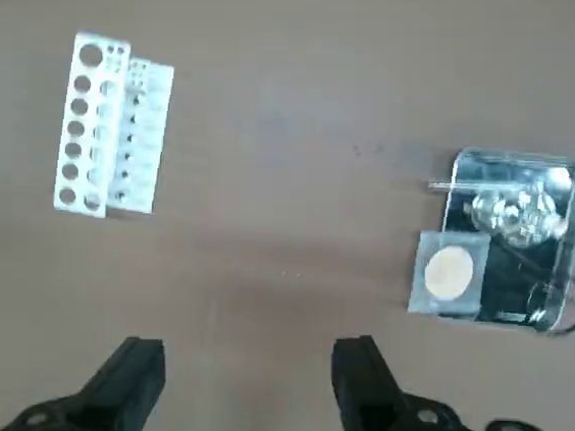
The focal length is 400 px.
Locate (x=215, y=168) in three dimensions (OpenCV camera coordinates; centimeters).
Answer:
(-10.9, -7.1, 59.7)

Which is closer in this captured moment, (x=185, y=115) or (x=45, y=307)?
(x=185, y=115)

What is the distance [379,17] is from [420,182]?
0.808 feet

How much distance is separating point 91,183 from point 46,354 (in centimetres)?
33.5

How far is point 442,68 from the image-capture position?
0.579 metres

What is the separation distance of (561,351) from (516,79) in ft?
1.414

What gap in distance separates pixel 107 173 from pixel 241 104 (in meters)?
0.214

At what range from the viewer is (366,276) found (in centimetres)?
61.9

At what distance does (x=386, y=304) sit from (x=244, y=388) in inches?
10.69

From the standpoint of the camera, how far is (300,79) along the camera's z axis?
58.1 centimetres

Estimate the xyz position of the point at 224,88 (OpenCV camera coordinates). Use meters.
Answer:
(-0.093, -0.188, 0.582)

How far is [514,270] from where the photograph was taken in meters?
0.617

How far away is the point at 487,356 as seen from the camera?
635 millimetres

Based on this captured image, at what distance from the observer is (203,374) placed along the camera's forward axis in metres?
0.639

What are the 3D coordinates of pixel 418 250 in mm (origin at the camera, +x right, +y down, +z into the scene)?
(191, 51, 580)

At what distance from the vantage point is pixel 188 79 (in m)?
0.580

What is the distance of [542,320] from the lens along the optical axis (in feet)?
2.034

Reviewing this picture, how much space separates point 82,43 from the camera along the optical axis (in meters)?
0.483

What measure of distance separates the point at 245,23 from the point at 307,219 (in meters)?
0.301
